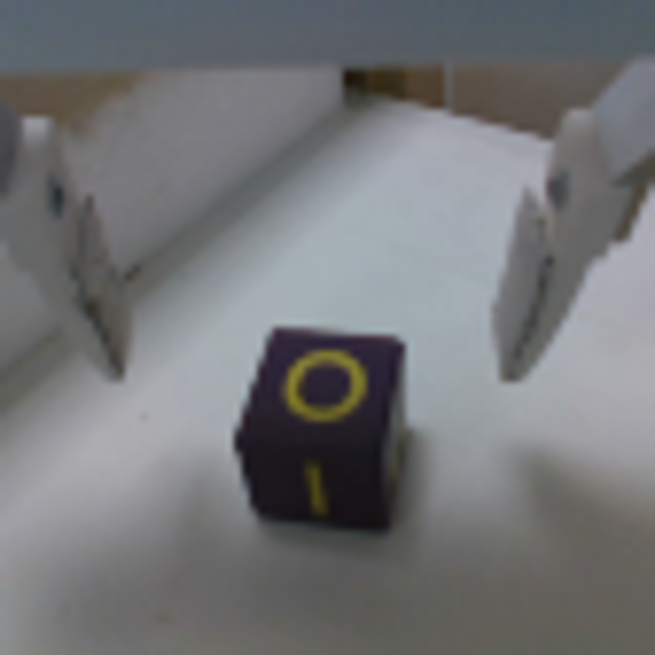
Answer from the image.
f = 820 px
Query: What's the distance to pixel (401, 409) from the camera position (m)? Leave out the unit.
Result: 0.197
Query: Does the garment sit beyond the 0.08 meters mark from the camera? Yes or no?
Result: no garment in this image
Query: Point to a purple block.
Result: (323, 440)
